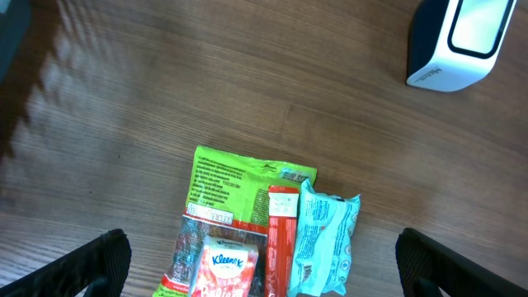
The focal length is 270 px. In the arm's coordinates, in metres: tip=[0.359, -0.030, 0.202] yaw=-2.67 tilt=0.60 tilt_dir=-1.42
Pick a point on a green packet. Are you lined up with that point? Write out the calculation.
Green packet: pixel (233, 177)
Going straight down, the gripper lands at: (224, 200)
Offset right in the picture ≈ 0.009 m
Offset up in the picture ≈ 0.024 m
Picture right, in the arm's axes = (cos(yaw), sin(yaw)) = (cos(-2.67), sin(-2.67)) = (-0.891, -0.454)
Picture up, in the arm's axes = (-sin(yaw), cos(yaw)) = (0.454, -0.891)
Move = offset right × picture right + offset up × picture up = 0.009 × (-0.891, -0.454) + 0.024 × (0.454, -0.891) = (0.003, -0.025) m
Target = tip + move = (0.359, -0.030) + (0.003, -0.025) = (0.362, -0.055) m
Distance to move = √(0.003² + (-0.025)²) = 0.025 m
Lined up (within 0.02 m)? 0.025 ≥ 0.02, so no
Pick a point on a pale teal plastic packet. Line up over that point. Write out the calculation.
Pale teal plastic packet: pixel (327, 211)
Going straight down, the gripper lands at: (224, 200)
Offset right in the picture ≈ 0.109 m
Offset up in the picture ≈ -0.012 m
Picture right, in the arm's axes = (cos(yaw), sin(yaw)) = (cos(-2.67), sin(-2.67)) = (-0.891, -0.454)
Picture up, in the arm's axes = (-sin(yaw), cos(yaw)) = (0.454, -0.891)
Move = offset right × picture right + offset up × picture up = 0.109 × (-0.891, -0.454) + (-0.012) × (0.454, -0.891) = (-0.103, -0.039) m
Target = tip + move = (0.359, -0.030) + (-0.103, -0.039) = (0.256, -0.069) m
Distance to move = √((-0.103)² + (-0.039)²) = 0.110 m
Lined up before the move (within 0.02 m)? 0.110 ≥ 0.02, so no
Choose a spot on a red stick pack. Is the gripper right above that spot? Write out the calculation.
Red stick pack: pixel (281, 226)
Going straight down, the gripper lands at: (224, 200)
Offset right in the picture ≈ 0.059 m
Offset up in the picture ≈ -0.027 m
Picture right, in the arm's axes = (cos(yaw), sin(yaw)) = (cos(-2.67), sin(-2.67)) = (-0.891, -0.454)
Picture up, in the arm's axes = (-sin(yaw), cos(yaw)) = (0.454, -0.891)
Move = offset right × picture right + offset up × picture up = 0.059 × (-0.891, -0.454) + (-0.027) × (0.454, -0.891) = (-0.065, -0.003) m
Target = tip + move = (0.359, -0.030) + (-0.065, -0.003) = (0.294, -0.033) m
Distance to move = √((-0.065)² + (-0.003)²) = 0.065 m
Lined up (within 0.02 m)? 0.065 ≥ 0.02, so no
